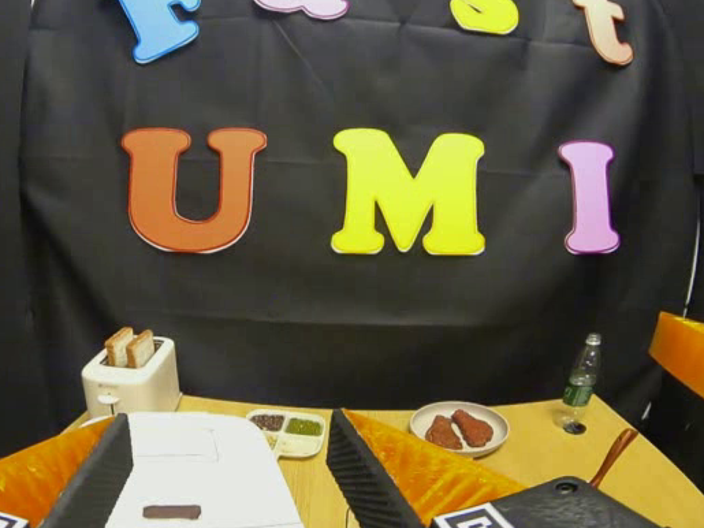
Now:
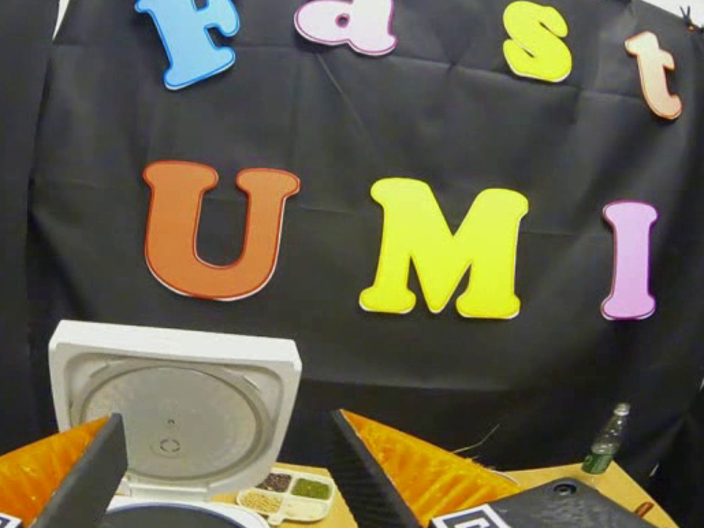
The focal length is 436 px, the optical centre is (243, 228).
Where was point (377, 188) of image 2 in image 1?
[340, 138]
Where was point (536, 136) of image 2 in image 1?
[488, 84]
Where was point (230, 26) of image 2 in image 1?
[191, 2]
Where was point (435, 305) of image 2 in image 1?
[403, 245]
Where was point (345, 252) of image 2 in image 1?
[314, 199]
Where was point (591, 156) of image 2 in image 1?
[543, 101]
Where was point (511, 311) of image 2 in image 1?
[477, 247]
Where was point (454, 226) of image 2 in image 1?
[414, 170]
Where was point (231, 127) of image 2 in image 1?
[200, 94]
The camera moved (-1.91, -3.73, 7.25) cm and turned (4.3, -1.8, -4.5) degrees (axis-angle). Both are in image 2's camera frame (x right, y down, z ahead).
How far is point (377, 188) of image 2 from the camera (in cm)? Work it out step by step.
In image 1: (340, 138)
Lens distortion: too large to triangulate
Estimated depth ≈ 83.0 cm
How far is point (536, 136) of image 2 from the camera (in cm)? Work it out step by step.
In image 1: (488, 84)
Lens distortion: too large to triangulate
Estimated depth ≈ 75.4 cm
